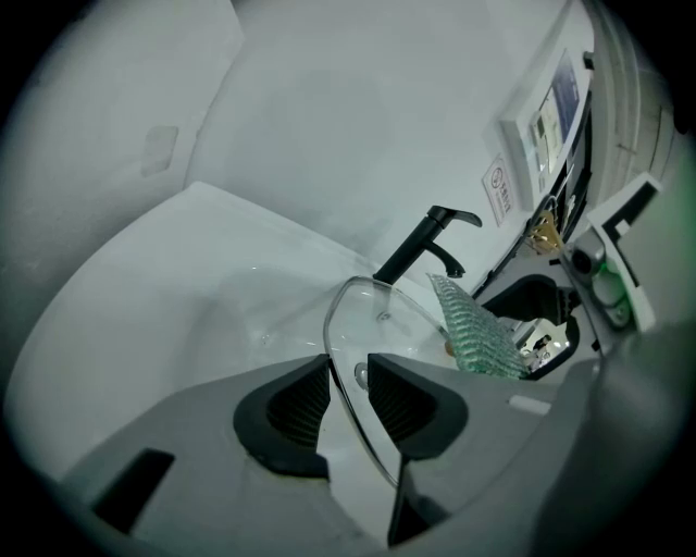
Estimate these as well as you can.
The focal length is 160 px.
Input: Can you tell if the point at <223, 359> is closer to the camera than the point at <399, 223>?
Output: Yes.
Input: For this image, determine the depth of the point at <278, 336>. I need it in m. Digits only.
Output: 0.198
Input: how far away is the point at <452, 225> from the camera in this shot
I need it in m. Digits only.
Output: 0.410
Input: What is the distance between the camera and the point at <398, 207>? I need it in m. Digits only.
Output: 0.335
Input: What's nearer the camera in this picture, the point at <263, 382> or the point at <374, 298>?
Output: point at <263, 382>
